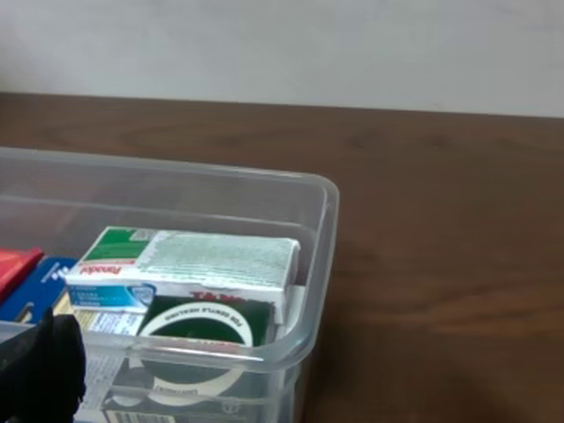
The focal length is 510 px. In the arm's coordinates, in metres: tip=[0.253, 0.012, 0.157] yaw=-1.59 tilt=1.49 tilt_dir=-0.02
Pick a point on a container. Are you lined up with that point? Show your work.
Container: at (3, 198)
Spot straight below the gripper: below the picture
Offset right in the picture ≈ -0.207 m
Offset up in the picture ≈ 0.199 m
Picture right, in the arm's axes = (cos(yaw), sin(yaw)) = (cos(-1.59), sin(-1.59)) = (-0.019, -1.000)
Picture up, in the arm's axes = (-sin(yaw), cos(yaw)) = (1.000, -0.019)
Move = offset right · picture right + offset up · picture up = -0.207 · (-0.019, -1.000) + 0.199 · (1.000, -0.019) = (0.203, 0.203) m
Goal = tip + move = (0.253, 0.012) + (0.203, 0.203) = (0.456, 0.215) m
Length of the move = √(0.203² + 0.203²) = 0.287 m
Lined up (within 0.02 m)? 0.287 ≥ 0.02, so no
